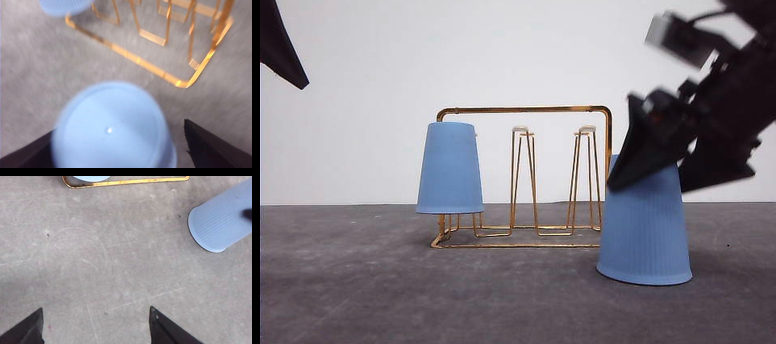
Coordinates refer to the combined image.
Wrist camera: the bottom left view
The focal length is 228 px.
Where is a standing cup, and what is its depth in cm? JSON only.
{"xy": [221, 222], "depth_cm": 32.7}
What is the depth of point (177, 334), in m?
0.096
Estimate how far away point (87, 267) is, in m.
0.295
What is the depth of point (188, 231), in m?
0.371
